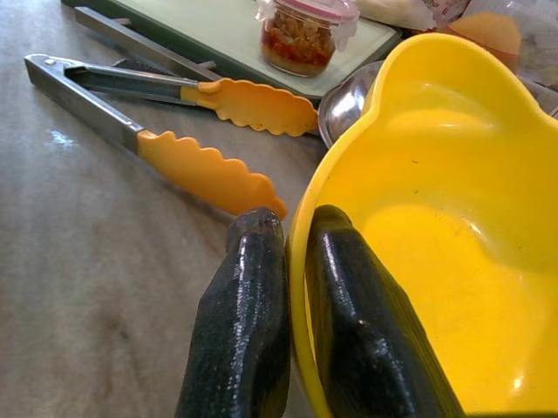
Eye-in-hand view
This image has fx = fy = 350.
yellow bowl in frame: Yes.
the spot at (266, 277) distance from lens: 65 millimetres.
